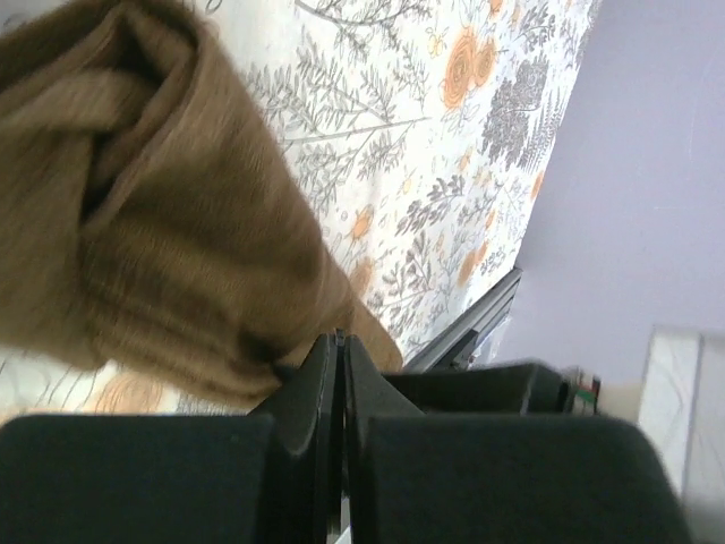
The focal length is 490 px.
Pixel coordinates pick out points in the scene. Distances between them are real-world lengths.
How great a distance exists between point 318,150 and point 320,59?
1.41 inches

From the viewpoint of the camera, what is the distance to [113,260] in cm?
11.9

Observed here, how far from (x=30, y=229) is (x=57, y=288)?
15 millimetres

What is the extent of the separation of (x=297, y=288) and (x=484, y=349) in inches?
23.10

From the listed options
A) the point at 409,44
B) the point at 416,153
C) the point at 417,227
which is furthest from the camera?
the point at 417,227

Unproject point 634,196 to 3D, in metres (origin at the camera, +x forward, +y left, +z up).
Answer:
(0.652, -0.360, 0.099)

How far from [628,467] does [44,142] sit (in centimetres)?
11.5

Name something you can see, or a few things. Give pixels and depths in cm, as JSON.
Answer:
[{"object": "rolled napkin", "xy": [148, 204], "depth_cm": 12.1}]

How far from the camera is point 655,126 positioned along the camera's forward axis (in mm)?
616

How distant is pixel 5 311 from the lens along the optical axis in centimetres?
10.1

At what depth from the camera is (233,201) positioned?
0.14 m

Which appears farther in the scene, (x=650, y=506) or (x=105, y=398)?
(x=105, y=398)

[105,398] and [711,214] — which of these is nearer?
[105,398]

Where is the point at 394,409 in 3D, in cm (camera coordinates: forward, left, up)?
(8.5, -0.6, -2.4)

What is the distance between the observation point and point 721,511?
0.09m

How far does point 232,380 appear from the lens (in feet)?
0.54

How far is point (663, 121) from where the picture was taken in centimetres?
61.0

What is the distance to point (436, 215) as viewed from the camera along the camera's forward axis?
35.1 cm
